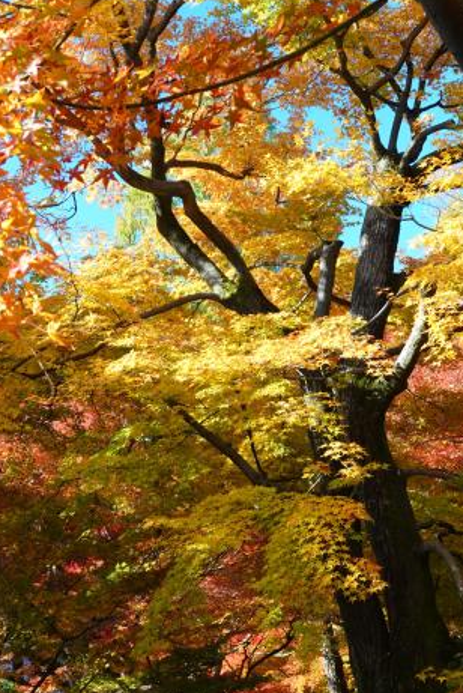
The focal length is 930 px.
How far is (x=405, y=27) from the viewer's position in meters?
9.85

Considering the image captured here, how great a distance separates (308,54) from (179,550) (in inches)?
172

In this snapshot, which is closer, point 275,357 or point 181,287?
point 275,357

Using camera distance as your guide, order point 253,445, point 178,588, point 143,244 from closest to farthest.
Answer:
point 178,588 < point 253,445 < point 143,244

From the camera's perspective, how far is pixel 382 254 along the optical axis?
898 centimetres

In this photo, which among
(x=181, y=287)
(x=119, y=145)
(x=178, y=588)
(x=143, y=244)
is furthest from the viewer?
(x=143, y=244)

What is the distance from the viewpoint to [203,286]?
424 inches

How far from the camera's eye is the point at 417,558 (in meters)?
8.20

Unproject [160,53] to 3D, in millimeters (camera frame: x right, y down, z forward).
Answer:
(-859, -3517, 11273)

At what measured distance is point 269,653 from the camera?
12436mm

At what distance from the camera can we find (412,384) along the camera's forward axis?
1268 centimetres

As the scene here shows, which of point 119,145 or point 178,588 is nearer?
point 119,145

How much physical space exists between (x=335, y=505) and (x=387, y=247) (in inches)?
117

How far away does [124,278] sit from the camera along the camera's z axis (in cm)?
955

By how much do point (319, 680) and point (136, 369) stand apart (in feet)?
29.4

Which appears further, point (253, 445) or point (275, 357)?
point (253, 445)

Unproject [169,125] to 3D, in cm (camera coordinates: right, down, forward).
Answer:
(-33, -117, 494)

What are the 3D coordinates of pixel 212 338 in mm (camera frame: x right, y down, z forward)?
(-168, -66, 8304)

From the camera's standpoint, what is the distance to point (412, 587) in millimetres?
8095

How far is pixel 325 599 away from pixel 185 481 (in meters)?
1.85

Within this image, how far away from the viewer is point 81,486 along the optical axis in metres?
8.42

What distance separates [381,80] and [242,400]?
3700mm

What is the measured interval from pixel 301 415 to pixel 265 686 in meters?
6.01
